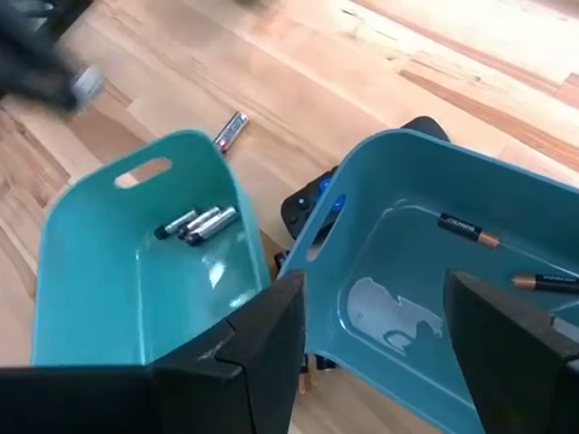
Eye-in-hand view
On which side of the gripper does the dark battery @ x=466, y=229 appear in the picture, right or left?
right
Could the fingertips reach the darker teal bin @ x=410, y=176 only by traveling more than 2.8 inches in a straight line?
yes
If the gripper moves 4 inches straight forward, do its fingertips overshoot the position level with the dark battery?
no
